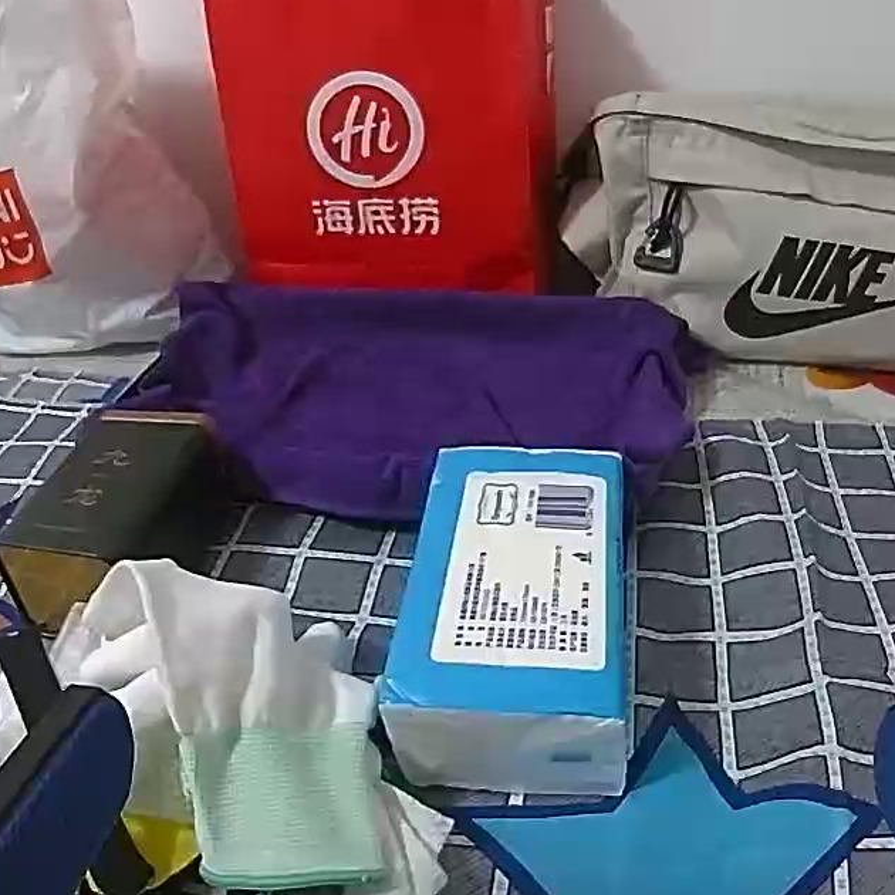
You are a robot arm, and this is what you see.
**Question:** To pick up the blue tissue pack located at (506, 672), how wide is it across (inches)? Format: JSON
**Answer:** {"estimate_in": 3.5}

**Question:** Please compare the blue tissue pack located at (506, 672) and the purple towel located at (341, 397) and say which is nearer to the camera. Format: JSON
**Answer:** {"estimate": "blue tissue pack"}

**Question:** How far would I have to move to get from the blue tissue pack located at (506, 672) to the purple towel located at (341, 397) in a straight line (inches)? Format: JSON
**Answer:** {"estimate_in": 11.7}

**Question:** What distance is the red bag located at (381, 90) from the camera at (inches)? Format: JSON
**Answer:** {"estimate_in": 21.7}

